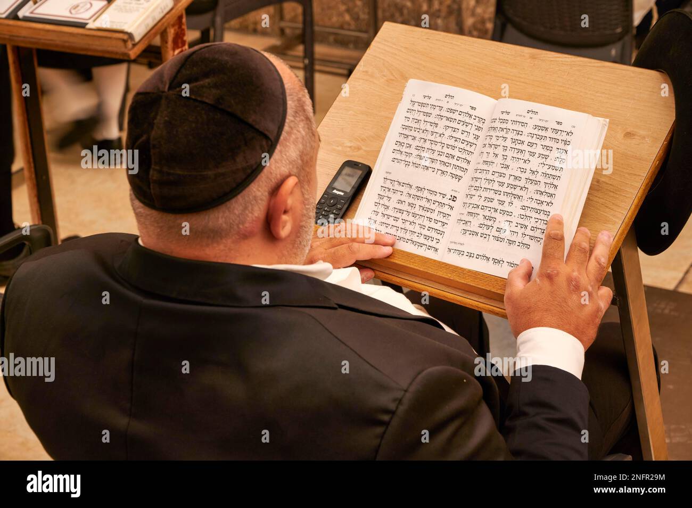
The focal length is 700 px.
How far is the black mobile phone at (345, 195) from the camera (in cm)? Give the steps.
Edge pixels: (360, 162), (319, 225)
Physical size parallel to the image plane ≈ 15.3 cm
Size in the image = √((360 - 319)² + (225 - 162)²) = 75 px
Distance from the camera = focal length × physical size / size in the image = 700 × 15.3 / 75 = 142.8 cm
